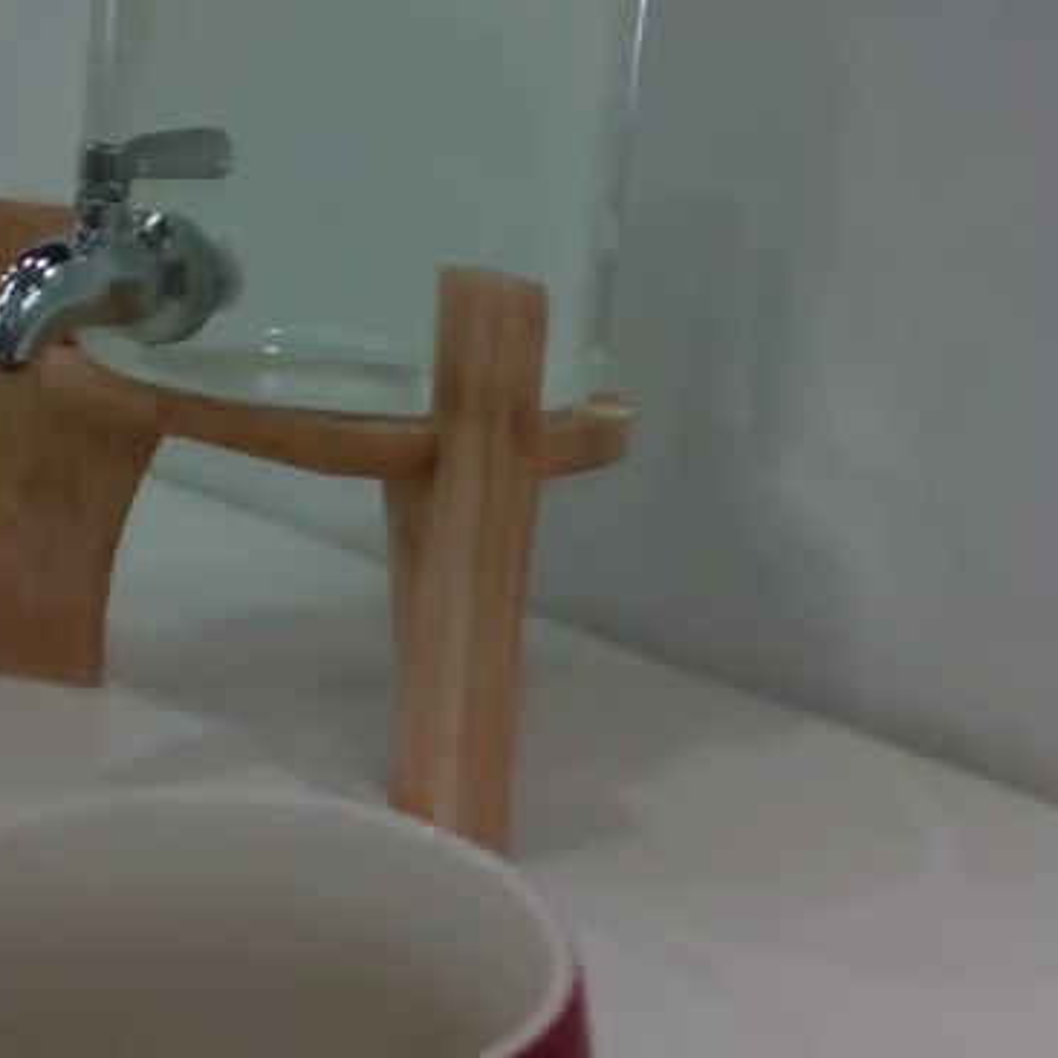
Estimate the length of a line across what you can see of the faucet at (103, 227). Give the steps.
Physical span: about 4.5 cm
Endpoints: (90, 146), (120, 328)
Span in pixels = sqrt((120 - 90)^2 + (328 - 146)^2) = 184 px
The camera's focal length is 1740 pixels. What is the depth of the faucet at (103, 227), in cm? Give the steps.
Distance = focal length * physical span / span in pixels = 1740 * 4.5 / 184 = 42.6 cm
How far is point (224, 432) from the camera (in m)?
0.447
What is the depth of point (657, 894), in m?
0.428
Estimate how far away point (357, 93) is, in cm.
42.9
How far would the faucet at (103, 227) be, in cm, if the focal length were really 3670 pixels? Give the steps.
Distance = focal length * physical span / span in pixels = 3670 * 4.5 / 184 = 89.8 cm
